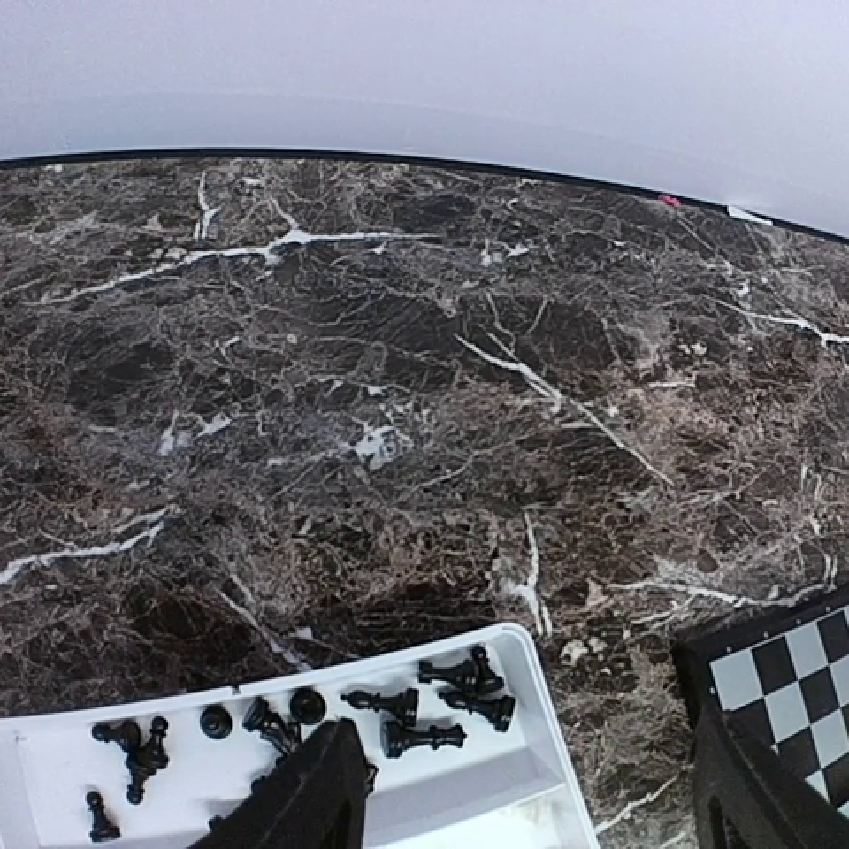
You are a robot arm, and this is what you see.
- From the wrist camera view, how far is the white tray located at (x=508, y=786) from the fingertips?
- approx. 0.215 m
